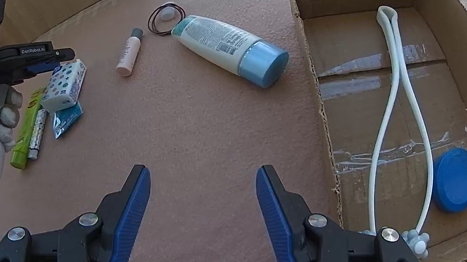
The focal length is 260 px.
The big white lotion bottle at pixel (228,50): how wide, in meters? Tell me briefly.
Answer:
I'd put it at 0.043 m.
Compute the norm of the vector from the small patterned stick at pixel (37,134) to the big white lotion bottle at pixel (228,50). I need it in meters. Tell me briefly.
Answer:
I'd say 0.292 m.
depth from camera for the small pink bottle at pixel (128,53)
I need it in meters. Tell me briefly.
Answer:
Close to 0.306 m.
